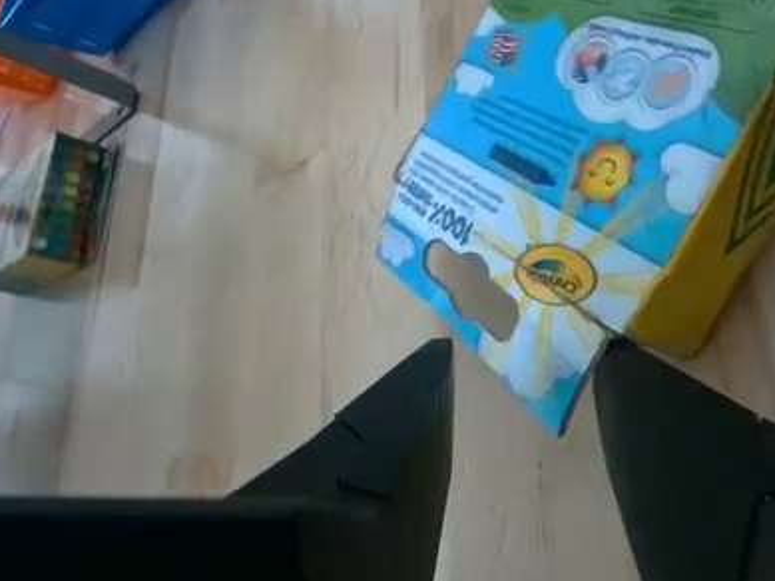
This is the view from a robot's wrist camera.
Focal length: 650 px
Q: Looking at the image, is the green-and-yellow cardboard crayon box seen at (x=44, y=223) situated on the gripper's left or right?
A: For the green-and-yellow cardboard crayon box seen at (x=44, y=223), it's left.
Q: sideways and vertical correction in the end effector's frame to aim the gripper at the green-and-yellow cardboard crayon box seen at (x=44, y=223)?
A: The in-plane displacement from the gripper axis to the green-and-yellow cardboard crayon box seen at (x=44, y=223) amounts to 9.1 inches to the left and 1.8 inches down.
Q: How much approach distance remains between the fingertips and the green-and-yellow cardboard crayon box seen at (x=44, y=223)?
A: Close to 8.6 inches.
